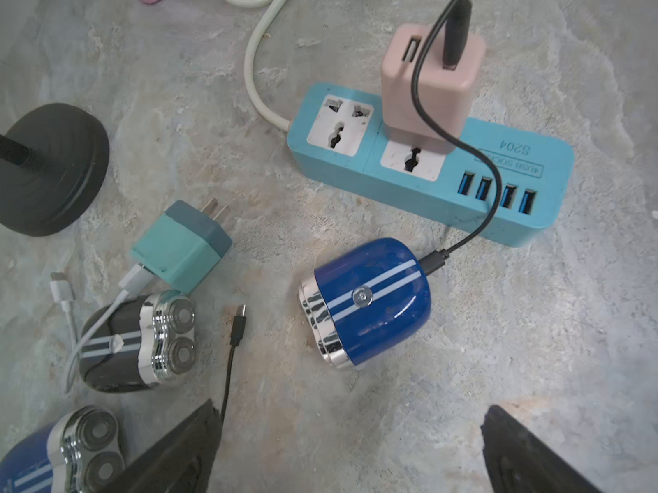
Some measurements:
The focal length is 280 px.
Are my finger tips less than 10 centimetres off from the blue shaver near 364,296? Write 1 for yes and 0 for no.

1

How far must I push the gripper forward so the fingertips line up with the teal adapter near 186,242, in cm? Spell it out.

Ten centimetres.

how far is the teal power strip near 534,160 in front of gripper along the direction its pointing
Use cm. Spell it out.

Nine centimetres.

lateral offset of the teal power strip near 534,160 from the gripper fingers, in cm? Spell it out.

Right ten centimetres.

For the next grasp on the teal adapter near 186,242, shift left or shift right?

Left.

Homework: given the wrist camera view, must the robot's hand move up or down to point directly at the teal power strip near 534,160?

Up.

